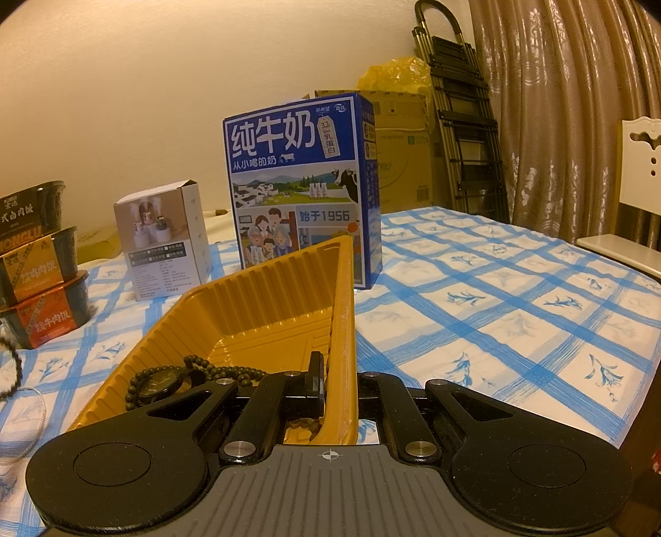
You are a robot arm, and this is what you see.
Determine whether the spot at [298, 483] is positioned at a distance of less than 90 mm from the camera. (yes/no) yes
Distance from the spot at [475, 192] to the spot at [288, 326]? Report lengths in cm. about 156.8 cm
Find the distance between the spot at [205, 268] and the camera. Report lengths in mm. about 535 mm
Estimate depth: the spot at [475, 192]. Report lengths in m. about 1.505 m
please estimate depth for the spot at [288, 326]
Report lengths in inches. about 11.8 in
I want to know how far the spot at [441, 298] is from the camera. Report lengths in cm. about 39.8 cm
